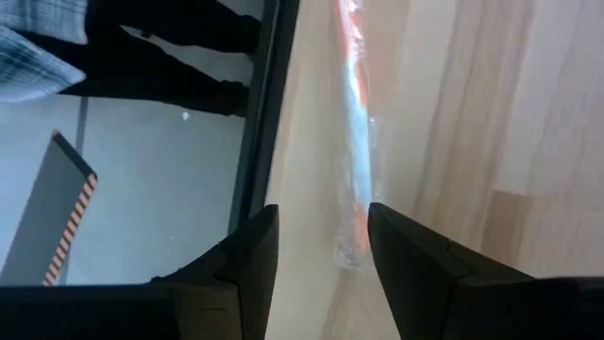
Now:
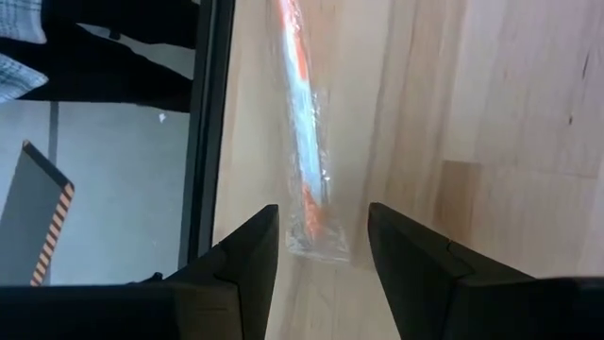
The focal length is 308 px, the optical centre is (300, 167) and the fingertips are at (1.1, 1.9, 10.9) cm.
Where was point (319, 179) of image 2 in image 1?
[371, 199]
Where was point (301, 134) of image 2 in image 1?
[356, 156]
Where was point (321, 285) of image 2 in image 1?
[364, 297]
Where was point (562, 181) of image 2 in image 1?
out of view
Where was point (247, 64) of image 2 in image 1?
[305, 81]
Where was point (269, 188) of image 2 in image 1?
[319, 204]
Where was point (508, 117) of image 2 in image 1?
[563, 152]
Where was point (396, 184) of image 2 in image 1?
[445, 210]
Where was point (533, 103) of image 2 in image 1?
[590, 140]
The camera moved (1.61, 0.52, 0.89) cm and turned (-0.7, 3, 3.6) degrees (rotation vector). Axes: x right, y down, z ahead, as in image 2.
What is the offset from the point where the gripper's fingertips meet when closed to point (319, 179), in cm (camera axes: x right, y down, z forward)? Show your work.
In image 1: (371, 199)
Lens distortion: small
With the camera's turn undone = (371, 199) rotated by (0.7, -3, -3.6) degrees = (356, 191)
Disparity in x = 356 - 319 = 37 px
Pixels from centre = 356 - 300 = 56 px
Depth = (focal length · move right - pixels from centre · move ahead) / disparity = (308 · 1.61 - 56 · 0.89) / 37 = (495.88 - 49.84) / 37 = 446.04 / 37 = 12.1 cm
Right of the camera = (x - centre x) · depth / focal length = (319 - 300) · 12.1 / 308 = 0.7 cm
Down from the camera = (y - centre y) · depth / focal length = (179 - 167) · 12.1 / 308 = 0.5 cm
From the fingertips = (right, down, depth) - fingertips = (0.7, 0.5, 12.1) - (1.1, 1.9, 10.9) = (-0.4, -1.4, 1.2) cm
Would closing now pinch that exact spot? no
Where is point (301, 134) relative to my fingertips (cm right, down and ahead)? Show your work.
In image 1: (356, 156)
Lens distortion: small
With the camera's turn undone = (356, 156) rotated by (0.7, -3, -3.6) degrees = (339, 149)
Disparity in x = 339 - 301 = 38 px
Pixels from centre = 339 - 300 = 39 px
Depth = (focal length · move right - pixels from centre · move ahead) / disparity = (308 · 1.61 - 39 · 0.89) / 38 = (495.88 - 34.71) / 38 = 461.17 / 38 = 12.1 cm
Right of the camera = (x - centre x) · depth / focal length = (301 - 300) · 12.1 / 308 = 0.0 cm
Down from the camera = (y - centre y) · depth / focal length = (134 - 167) · 12.1 / 308 = -1.3 cm
From the fingertips = (right, down, depth) - fingertips = (0.0, -1.3, 12.1) - (1.1, 1.9, 10.9) = (-1.1, -3.2, 1.2) cm
Would closing now pinch that exact spot? no
